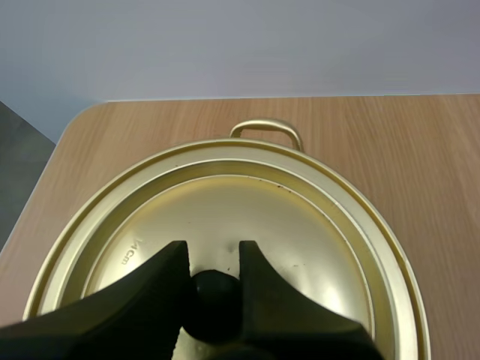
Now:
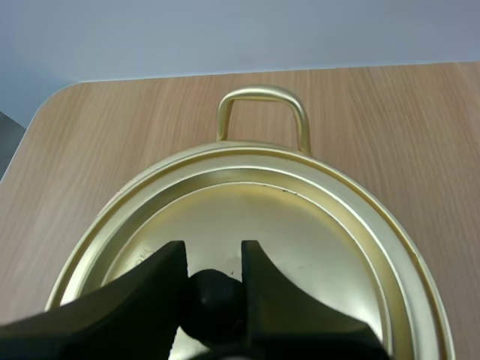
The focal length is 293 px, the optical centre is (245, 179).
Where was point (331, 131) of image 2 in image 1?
[328, 152]
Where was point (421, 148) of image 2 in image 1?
[408, 170]
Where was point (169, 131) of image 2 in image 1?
hidden
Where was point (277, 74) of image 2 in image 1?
[283, 100]
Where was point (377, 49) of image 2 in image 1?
[371, 81]
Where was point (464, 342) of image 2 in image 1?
[438, 338]
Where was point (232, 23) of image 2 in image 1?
[244, 57]
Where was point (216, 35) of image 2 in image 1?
[230, 66]
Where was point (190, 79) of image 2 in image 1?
[205, 102]
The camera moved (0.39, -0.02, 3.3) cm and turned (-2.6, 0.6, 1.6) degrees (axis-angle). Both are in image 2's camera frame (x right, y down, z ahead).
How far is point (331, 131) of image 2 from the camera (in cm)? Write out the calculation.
Match in image 1: (328, 152)
Lens distortion: small
Corrected for the turn = (328, 152) rotated by (2.6, -0.6, -1.6) degrees = (324, 136)
Shift in x = 324 - 331 = -7 px, too small to triangulate
Depth ~ 24.6 cm
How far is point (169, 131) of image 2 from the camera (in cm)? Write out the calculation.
Match in image 1: hidden, so can't triangulate
Depth ~ 27.4 cm
